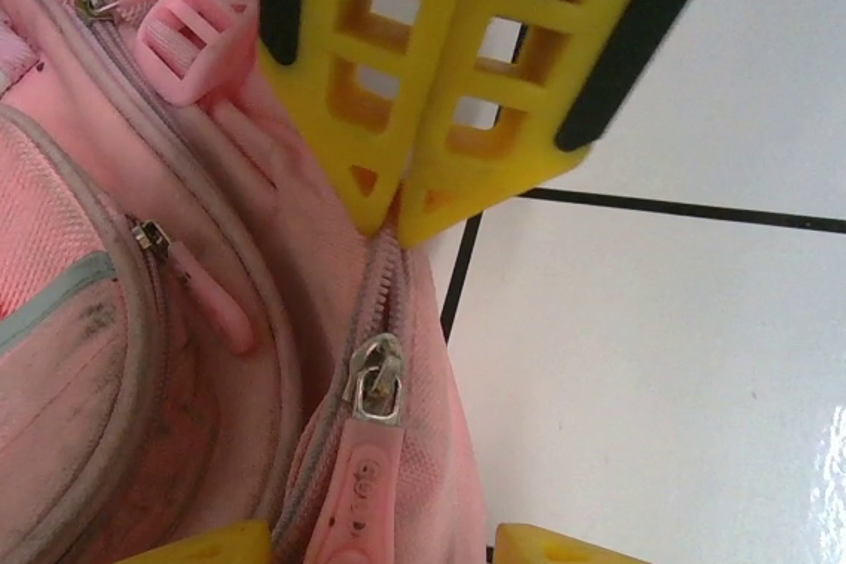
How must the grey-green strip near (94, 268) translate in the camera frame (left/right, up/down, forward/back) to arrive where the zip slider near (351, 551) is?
57 mm right, then 46 mm down, then 40 mm back
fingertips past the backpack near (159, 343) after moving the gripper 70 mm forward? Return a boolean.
true
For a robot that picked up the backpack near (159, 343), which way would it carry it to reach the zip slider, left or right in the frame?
right
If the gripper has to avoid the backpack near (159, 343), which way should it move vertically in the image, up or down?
down
